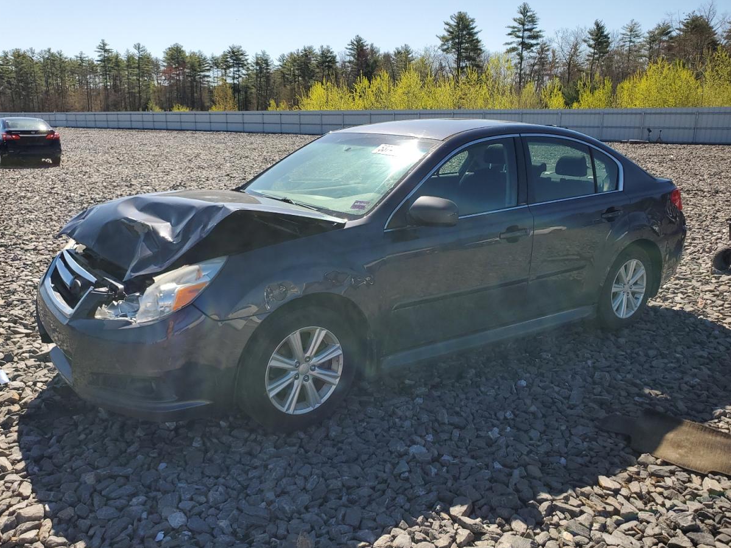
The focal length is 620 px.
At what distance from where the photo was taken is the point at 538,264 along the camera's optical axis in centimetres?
473

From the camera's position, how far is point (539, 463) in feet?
11.8

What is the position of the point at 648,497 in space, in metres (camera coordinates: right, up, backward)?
(1.49, -1.18, -3.28)

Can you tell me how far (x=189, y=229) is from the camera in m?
3.62

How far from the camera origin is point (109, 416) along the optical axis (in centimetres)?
394

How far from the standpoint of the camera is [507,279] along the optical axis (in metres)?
4.57

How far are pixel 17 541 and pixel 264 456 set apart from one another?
1.26 metres

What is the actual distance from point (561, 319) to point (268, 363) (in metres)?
2.60

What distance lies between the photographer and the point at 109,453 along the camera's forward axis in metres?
3.56

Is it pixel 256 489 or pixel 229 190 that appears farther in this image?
pixel 229 190

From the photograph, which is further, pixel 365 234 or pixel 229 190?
pixel 229 190

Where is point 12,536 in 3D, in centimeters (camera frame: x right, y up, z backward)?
(-163, -121, -286)

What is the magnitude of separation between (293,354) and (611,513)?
190cm

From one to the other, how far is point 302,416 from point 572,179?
2933 mm

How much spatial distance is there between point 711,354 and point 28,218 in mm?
10167

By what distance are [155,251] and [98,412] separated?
3.94 feet

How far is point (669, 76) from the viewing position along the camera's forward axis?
43.1 metres

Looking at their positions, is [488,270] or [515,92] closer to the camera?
[488,270]

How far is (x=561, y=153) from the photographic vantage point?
5.09 meters

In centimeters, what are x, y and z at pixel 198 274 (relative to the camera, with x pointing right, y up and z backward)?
(-92, -1, -341)

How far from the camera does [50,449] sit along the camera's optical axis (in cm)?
358

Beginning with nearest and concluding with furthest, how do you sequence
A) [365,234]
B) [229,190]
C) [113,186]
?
[365,234] → [229,190] → [113,186]

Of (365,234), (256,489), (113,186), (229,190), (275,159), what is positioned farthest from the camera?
(275,159)
